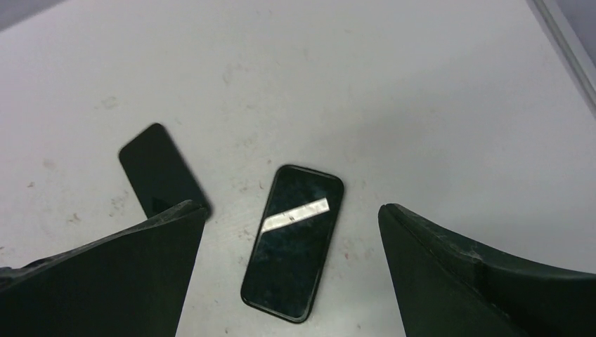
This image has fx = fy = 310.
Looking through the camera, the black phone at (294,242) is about 31.0 cm away.
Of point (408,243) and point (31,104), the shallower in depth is point (408,243).
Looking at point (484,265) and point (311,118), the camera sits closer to point (484,265).
